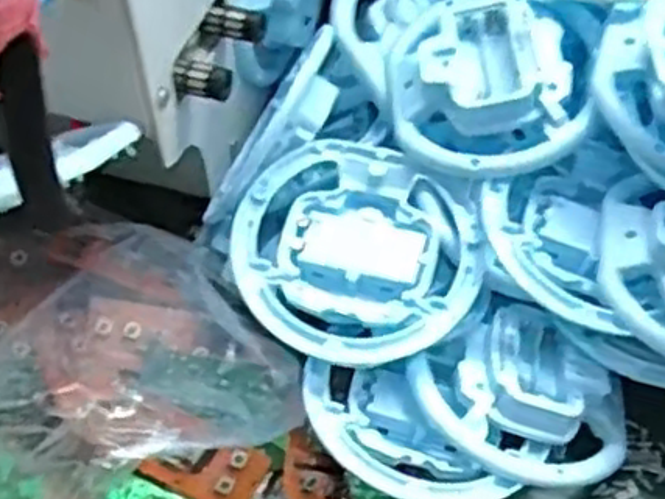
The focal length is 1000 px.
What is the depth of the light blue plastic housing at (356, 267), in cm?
44.0
